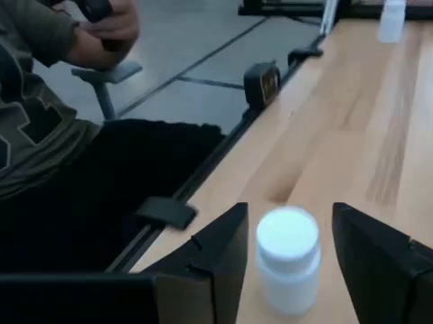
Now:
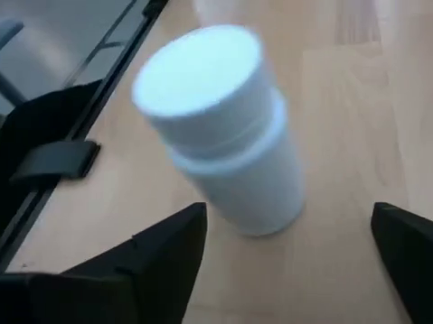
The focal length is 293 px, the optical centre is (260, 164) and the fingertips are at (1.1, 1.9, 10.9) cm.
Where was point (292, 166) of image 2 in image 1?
[312, 287]
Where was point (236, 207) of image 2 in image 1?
[278, 297]
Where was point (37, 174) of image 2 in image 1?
[152, 217]
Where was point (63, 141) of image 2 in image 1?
[171, 198]
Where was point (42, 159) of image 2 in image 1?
[155, 206]
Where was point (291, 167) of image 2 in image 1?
[312, 287]
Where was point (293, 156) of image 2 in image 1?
[314, 282]
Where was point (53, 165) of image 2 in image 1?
[163, 214]
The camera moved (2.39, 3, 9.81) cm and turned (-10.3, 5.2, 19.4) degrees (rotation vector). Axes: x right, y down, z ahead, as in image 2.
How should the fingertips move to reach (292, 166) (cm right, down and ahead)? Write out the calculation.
In image 1: (312, 287)
Lens distortion: small
Without the rotation = (312, 287) rotated by (10.3, -5.2, -19.4) degrees = (310, 210)
Parallax in y = 210 - 166 = 44 px
Pixels from centre = 210 - 164 = 46 px
Depth = (focal length × move down - pixels from centre × move ahead) / parallax = (293 × 3 - 46 × 9.81) / 44 = (879 - 451.26) / 44 = 427.74 / 44 = 9.7 cm
Right of the camera = (x - centre x) × depth / focal length = (292 - 260) × 9.7 / 293 = 1.1 cm
Down from the camera = (y - centre y) × depth / focal length = (166 - 164) × 9.7 / 293 = 0.1 cm
Offset = (right, down, depth) - fingertips = (1.1, 0.1, 9.7) - (1.1, 1.9, 10.9) = (0.0, -1.8, -1.2) cm
Between the fingers? no
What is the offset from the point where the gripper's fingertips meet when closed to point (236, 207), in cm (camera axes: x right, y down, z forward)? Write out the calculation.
In image 1: (278, 297)
Lens distortion: small
Without the rotation = (278, 297) rotated by (10.3, -5.2, -19.4) degrees = (283, 230)
Parallax in x = 283 - 236 = 47 px
Pixels from centre = 283 - 260 = 23 px
Depth = (focal length × move right - pixels from centre × move ahead) / parallax = (293 × 2.39 - 23 × 9.81) / 47 = (700.27 - 225.63) / 47 = 474.64 / 47 = 10.1 cm
Right of the camera = (x - centre x) × depth / focal length = (236 - 260) × 10.1 / 293 = -0.8 cm
Down from the camera = (y - centre y) × depth / focal length = (207 - 164) × 10.1 / 293 = 1.5 cm
Offset = (right, down, depth) - fingertips = (-0.8, 1.5, 10.1) - (1.1, 1.9, 10.9) = (-1.9, -0.4, -0.8) cm
Between the fingers? yes
